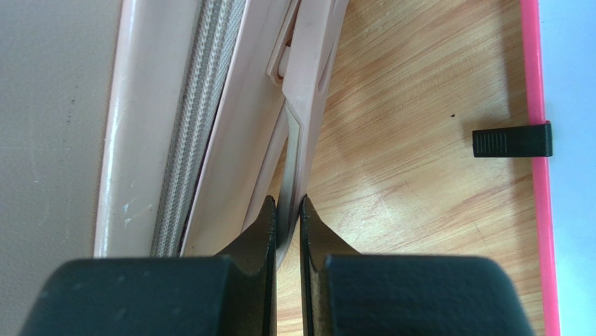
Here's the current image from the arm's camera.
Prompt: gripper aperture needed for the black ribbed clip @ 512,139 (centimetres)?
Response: approx. 1.3 centimetres

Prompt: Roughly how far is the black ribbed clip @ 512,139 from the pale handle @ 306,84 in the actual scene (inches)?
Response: approx. 3.5 inches

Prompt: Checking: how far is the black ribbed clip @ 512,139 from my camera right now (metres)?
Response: approx. 0.125 metres

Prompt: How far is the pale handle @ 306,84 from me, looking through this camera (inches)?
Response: approx. 4.8 inches

